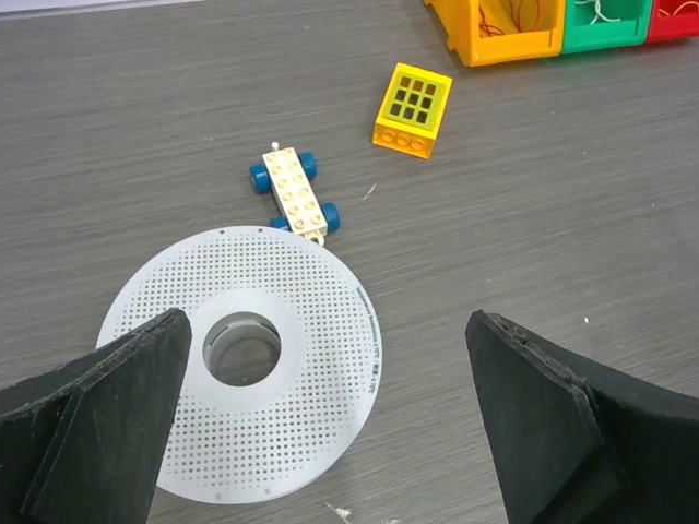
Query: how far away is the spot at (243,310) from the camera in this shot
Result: Approx. 13.5 inches.
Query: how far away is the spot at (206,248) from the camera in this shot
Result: Approx. 14.3 inches.
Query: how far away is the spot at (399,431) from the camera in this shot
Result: Approx. 14.9 inches.
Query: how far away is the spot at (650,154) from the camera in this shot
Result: Approx. 21.3 inches.
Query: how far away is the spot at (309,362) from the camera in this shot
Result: Approx. 13.0 inches.
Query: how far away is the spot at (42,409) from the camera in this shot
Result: Approx. 2.9 inches.
